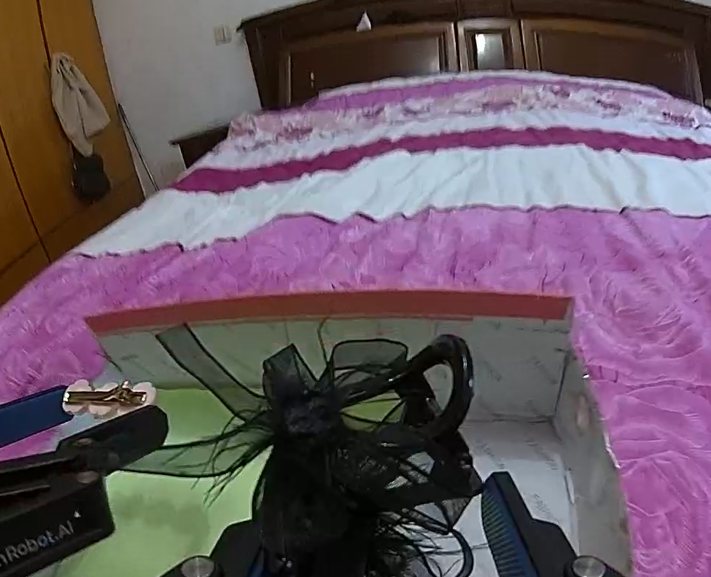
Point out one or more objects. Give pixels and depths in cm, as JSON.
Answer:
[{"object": "box", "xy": [315, 309], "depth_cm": 20.0}]

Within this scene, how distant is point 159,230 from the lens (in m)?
0.67

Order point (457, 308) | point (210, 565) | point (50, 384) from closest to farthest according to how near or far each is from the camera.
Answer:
point (210, 565) → point (457, 308) → point (50, 384)

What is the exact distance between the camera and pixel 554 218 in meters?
0.42

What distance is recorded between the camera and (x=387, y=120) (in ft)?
3.67

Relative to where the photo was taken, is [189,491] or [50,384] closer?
[189,491]

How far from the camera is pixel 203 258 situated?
1.632ft

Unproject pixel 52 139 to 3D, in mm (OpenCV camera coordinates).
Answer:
(-1440, -785, 1711)

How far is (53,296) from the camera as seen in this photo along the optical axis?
528 millimetres

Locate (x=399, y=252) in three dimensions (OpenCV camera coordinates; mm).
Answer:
(39, -32, 398)

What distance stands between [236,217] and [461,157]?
34.9 cm

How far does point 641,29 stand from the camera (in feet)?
4.29

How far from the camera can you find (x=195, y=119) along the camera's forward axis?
2072 millimetres

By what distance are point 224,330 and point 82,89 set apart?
2295 mm

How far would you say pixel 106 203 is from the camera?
6.802ft

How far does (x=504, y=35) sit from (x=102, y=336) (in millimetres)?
1779

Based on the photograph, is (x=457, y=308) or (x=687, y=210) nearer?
(x=457, y=308)

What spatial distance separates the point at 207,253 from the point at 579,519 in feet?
1.54
